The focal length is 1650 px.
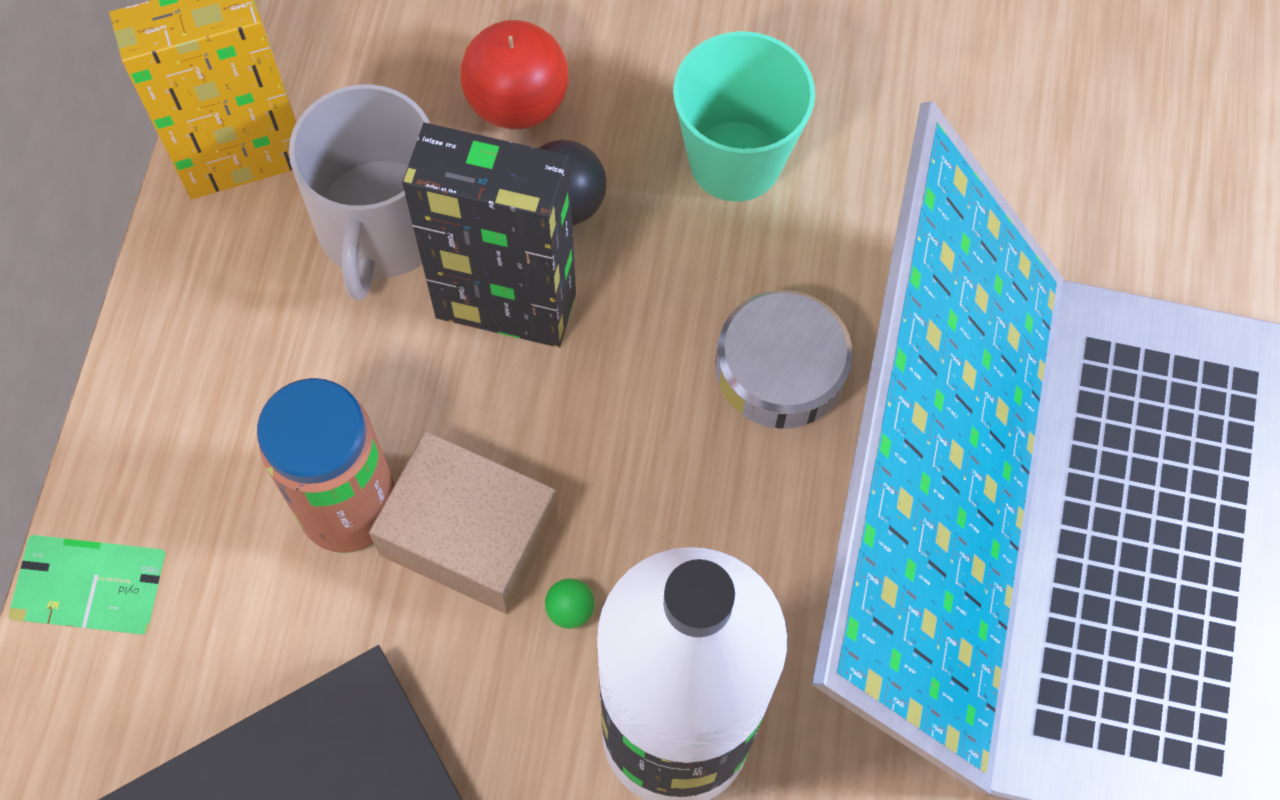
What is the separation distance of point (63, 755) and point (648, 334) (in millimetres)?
440

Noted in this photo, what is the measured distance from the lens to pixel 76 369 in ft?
5.840

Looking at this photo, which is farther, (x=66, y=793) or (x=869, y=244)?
(x=869, y=244)

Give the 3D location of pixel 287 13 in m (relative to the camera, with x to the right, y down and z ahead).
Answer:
(-0.249, -0.273, 1.169)

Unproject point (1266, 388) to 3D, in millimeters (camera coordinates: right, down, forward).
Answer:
(401, -7, 1057)

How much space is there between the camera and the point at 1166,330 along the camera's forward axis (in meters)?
1.071

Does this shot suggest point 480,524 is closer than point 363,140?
Yes

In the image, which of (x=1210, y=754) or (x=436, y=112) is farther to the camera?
(x=436, y=112)

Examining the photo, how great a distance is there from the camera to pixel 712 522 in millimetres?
1031

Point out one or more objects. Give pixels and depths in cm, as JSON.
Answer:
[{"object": "cup", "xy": [741, 111], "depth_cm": 112.5}, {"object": "ball", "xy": [569, 603], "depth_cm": 98.0}]

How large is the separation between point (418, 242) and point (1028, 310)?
38.0 centimetres

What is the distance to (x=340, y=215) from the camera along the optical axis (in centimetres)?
101.4

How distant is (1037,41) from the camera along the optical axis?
1167mm

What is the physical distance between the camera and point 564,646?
1.001 metres

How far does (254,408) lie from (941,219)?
1.468 ft

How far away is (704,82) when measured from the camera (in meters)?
1.089

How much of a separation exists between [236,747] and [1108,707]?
50.9 centimetres

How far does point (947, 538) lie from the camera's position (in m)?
0.925
